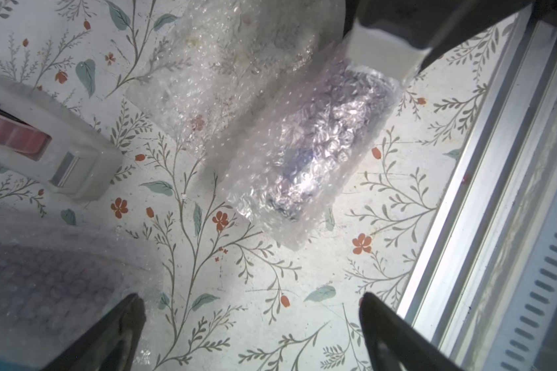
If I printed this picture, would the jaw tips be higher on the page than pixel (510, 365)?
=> yes
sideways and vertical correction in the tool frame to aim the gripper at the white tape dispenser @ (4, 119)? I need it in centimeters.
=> left by 17.0, up by 5.3
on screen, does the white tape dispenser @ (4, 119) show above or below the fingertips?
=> above
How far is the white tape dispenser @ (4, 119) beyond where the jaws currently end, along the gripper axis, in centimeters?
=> 9.2
